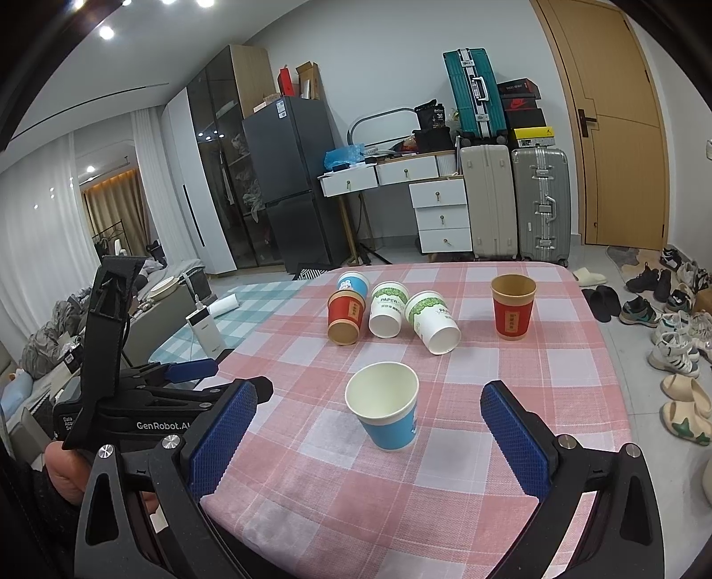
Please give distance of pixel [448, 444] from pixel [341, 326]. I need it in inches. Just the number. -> 10.3
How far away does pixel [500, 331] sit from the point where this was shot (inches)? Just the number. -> 15.3
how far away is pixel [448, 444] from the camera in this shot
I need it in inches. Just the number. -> 10.5
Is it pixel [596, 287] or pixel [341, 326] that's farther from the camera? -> pixel [596, 287]
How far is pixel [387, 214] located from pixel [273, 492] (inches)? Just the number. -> 88.4
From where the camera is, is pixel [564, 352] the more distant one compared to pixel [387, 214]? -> No.
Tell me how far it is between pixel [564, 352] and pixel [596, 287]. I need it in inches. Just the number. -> 52.9
